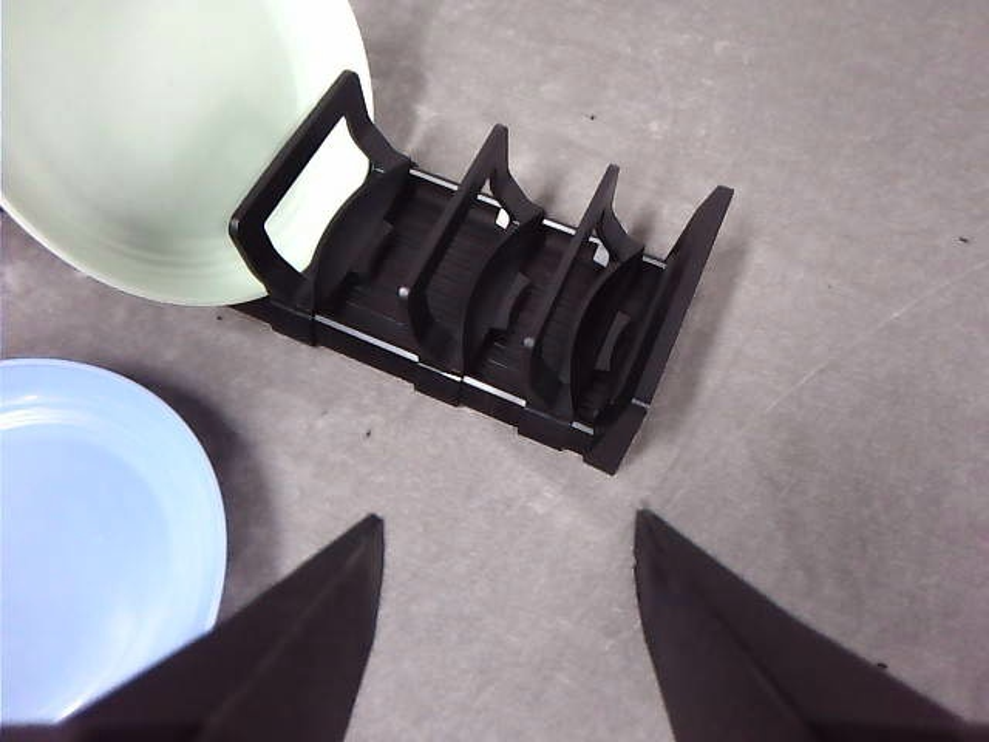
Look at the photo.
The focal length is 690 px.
Q1. left or right of the jaws: the green plate at (156,139)
A1. left

Q2. Is the gripper going to be short of the green plate at (156,139) even after moving 10 centimeters in the direction it points? Return a boolean.
A2. true

Q3. by how far is the green plate at (156,139) above or below the gripper axis in the wrist cam image
A3. up: 5.4 centimeters

